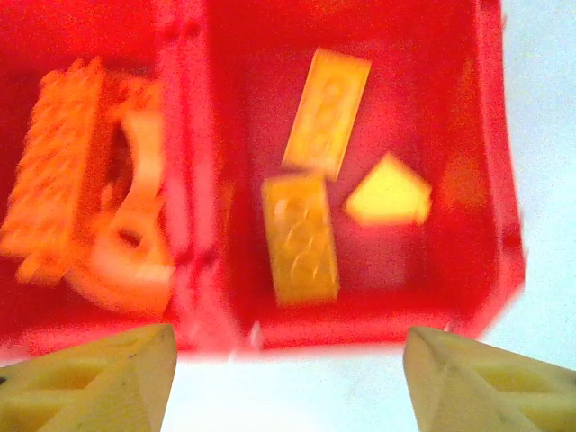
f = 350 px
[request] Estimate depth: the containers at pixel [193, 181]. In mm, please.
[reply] 135 millimeters
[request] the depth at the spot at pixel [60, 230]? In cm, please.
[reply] 15.3 centimeters
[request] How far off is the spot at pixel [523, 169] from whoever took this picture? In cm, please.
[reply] 20.0 centimeters
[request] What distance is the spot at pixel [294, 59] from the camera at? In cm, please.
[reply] 20.7 centimeters
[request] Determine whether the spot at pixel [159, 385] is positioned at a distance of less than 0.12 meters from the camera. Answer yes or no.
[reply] yes
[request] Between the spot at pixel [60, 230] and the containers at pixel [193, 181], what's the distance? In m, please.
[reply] 0.068 meters
